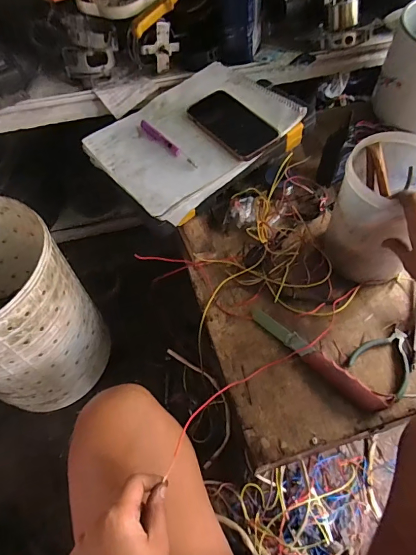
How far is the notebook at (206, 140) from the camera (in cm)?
65.2
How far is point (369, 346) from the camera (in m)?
0.535
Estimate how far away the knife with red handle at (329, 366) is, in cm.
53.6
